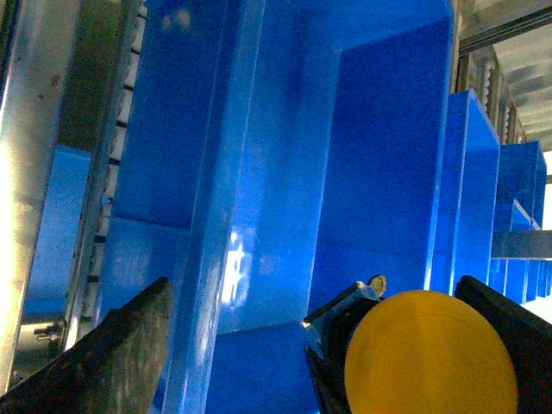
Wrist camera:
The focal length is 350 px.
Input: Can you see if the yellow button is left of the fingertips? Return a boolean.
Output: False
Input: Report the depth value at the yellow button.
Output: Roughly 7.6 centimeters from the viewpoint.
